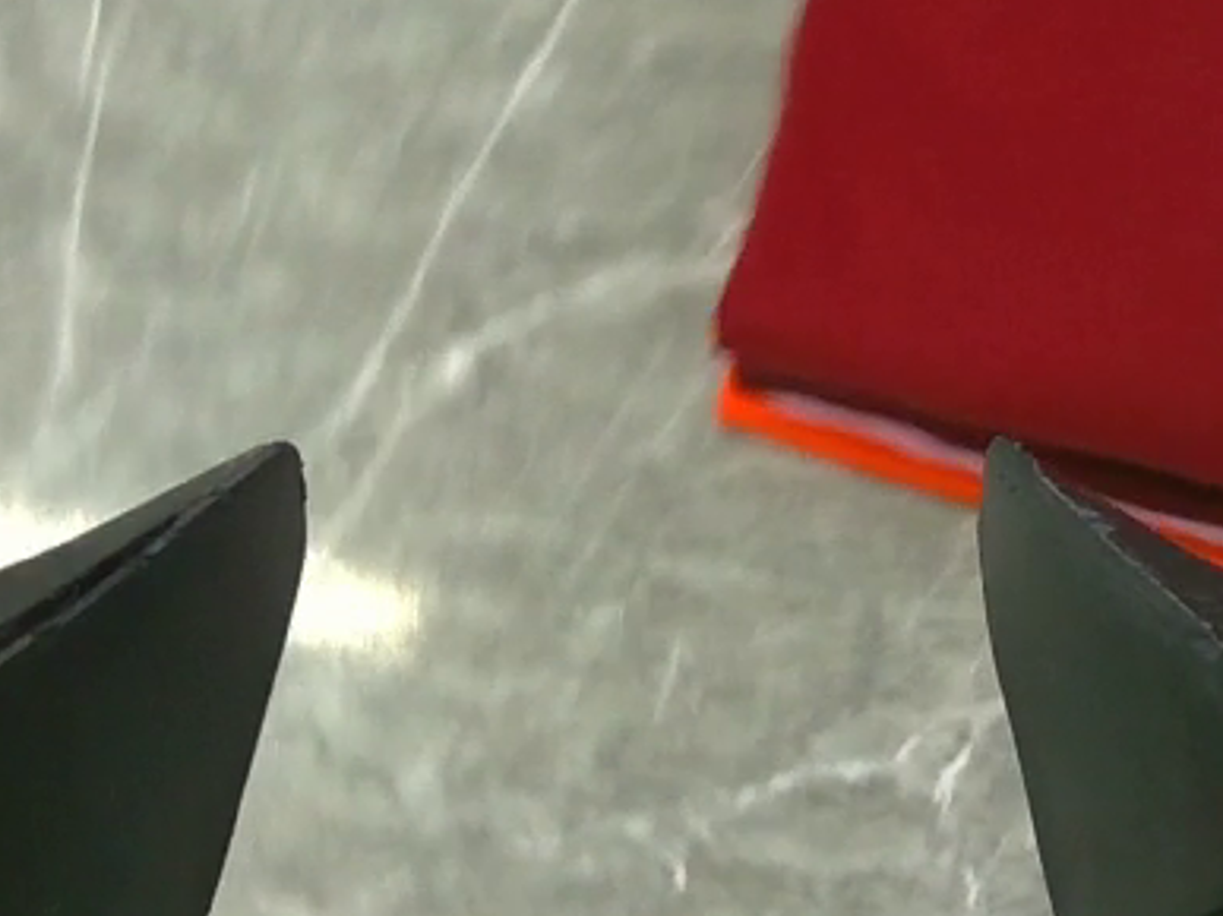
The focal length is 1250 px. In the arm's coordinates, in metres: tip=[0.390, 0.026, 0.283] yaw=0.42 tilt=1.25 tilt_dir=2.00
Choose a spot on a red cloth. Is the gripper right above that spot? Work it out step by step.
Red cloth: at (1183, 197)
Spot straight below the gripper: (676, 689)
Error right in the image ≈ 0.158 m
Error up in the image ≈ 0.142 m
Image right, in the arm's axes = (cos(yaw), sin(yaw)) = (cos(0.42), sin(0.42)) = (0.913, 0.408)
Image up, in the arm's axes = (-sin(yaw), cos(yaw)) = (-0.408, 0.913)
Move = error right * image right + error up * image up = 0.158 * (0.913, 0.408) + 0.142 * (-0.408, 0.913) = (0.086, 0.194) m
Target = tip + move = (0.390, 0.026) + (0.086, 0.194) = (0.476, 0.220) m
Distance to move = sqrt(0.086^2 + 0.194^2) = 0.212 m
Lined up (within 0.02 m)? 0.212 >= 0.02, so no
